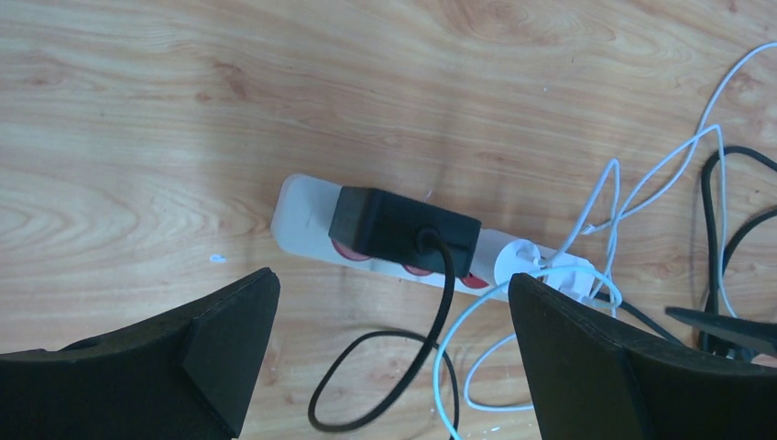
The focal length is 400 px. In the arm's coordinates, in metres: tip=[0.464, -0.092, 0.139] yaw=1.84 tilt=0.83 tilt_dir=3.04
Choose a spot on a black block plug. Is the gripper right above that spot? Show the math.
Black block plug: pixel (403, 229)
Where the gripper would land: (370, 258)
Offset right in the picture ≈ 0.015 m
Offset up in the picture ≈ 0.012 m
Picture right, in the arm's axes = (cos(yaw), sin(yaw)) = (cos(1.84), sin(1.84)) = (-0.266, 0.964)
Picture up, in the arm's axes = (-sin(yaw), cos(yaw)) = (-0.964, -0.266)
Move = offset right × picture right + offset up × picture up = 0.015 × (-0.266, 0.964) + 0.012 × (-0.964, -0.266) = (-0.016, 0.011) m
Goal = tip + move = (0.464, -0.092) + (-0.016, 0.011) = (0.448, -0.081) m
Distance to move = √((-0.016)² + 0.011²) = 0.019 m
Lined up (within 0.02 m)? 0.019 < 0.02, so yes
